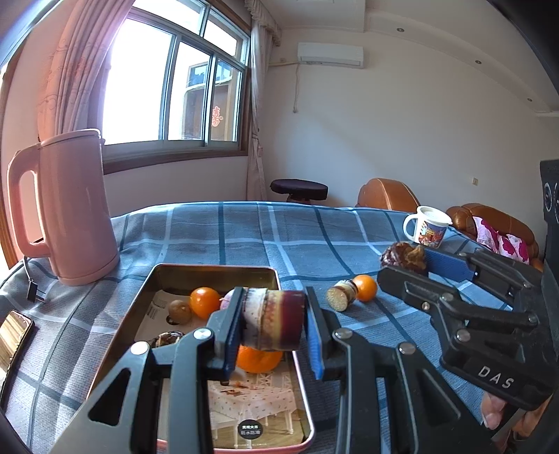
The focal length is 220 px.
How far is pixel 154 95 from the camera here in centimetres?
101.4

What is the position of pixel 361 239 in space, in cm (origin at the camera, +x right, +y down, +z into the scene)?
(19.6, 0.2, 44.9)

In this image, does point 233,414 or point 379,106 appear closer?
point 233,414

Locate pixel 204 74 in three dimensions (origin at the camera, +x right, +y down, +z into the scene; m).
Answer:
(-0.600, -1.444, 1.389)

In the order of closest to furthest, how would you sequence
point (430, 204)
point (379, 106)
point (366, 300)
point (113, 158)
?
point (366, 300) → point (113, 158) → point (379, 106) → point (430, 204)

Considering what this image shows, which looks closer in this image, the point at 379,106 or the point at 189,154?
the point at 189,154

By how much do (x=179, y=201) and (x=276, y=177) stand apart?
146.5 cm

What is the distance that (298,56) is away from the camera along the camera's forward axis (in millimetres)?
1869

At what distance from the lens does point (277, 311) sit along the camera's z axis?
0.10m

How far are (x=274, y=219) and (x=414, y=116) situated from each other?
101.30 inches

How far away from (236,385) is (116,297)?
19.8 cm

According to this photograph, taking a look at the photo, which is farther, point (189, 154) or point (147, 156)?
point (189, 154)

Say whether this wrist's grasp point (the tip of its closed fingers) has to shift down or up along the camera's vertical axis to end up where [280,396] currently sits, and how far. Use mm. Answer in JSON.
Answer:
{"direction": "down", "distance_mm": 97}

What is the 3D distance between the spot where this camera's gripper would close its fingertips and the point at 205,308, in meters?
0.11

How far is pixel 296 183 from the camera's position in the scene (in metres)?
2.21

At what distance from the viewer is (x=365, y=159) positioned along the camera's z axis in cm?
220.8

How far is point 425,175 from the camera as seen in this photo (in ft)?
6.63

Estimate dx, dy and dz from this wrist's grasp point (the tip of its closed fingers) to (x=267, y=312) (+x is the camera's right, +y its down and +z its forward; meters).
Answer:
(-0.003, -0.001, -0.035)

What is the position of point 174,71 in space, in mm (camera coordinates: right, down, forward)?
(-691, -1178, 1030)

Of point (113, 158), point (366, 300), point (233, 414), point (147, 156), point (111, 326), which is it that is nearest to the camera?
point (233, 414)

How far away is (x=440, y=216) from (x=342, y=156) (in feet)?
6.96

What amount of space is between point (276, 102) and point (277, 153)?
0.67 metres

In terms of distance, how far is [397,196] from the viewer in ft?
4.15

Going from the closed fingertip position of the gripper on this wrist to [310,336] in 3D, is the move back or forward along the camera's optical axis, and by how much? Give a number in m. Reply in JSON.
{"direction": "back", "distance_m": 0.042}

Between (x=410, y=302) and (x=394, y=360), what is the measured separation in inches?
1.88

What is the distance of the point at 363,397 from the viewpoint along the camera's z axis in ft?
0.15

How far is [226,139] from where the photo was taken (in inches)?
81.74
